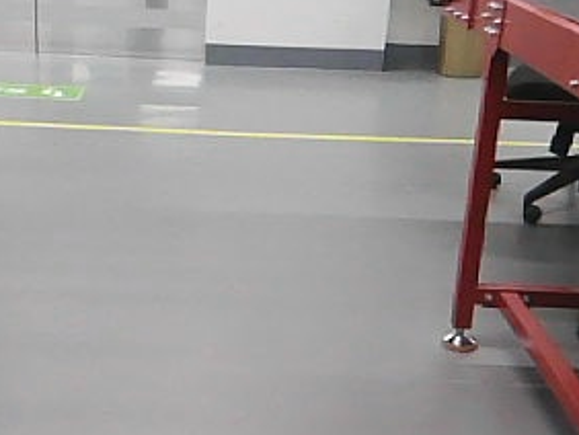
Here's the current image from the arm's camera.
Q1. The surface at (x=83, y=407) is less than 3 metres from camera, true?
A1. yes

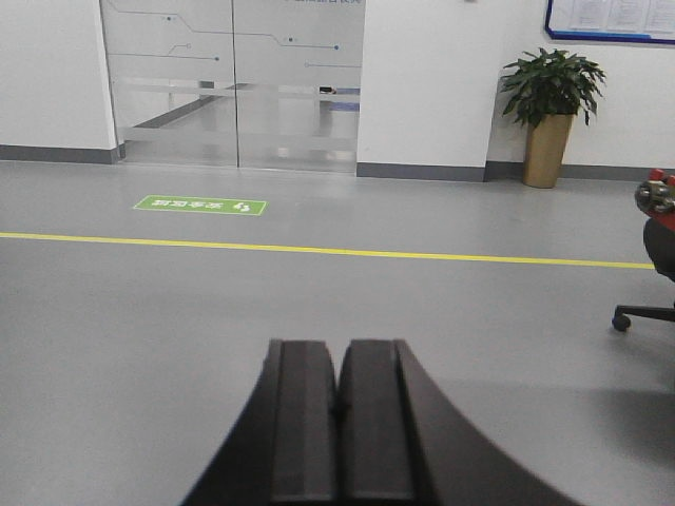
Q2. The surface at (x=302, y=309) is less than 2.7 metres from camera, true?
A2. yes

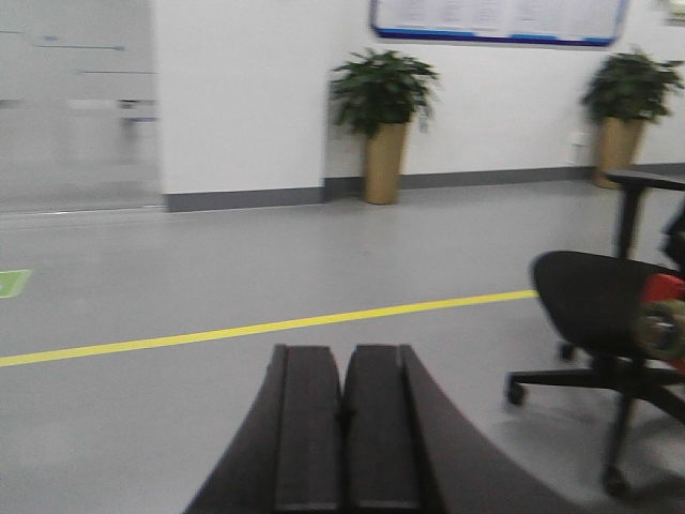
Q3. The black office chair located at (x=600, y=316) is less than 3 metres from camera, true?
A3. yes

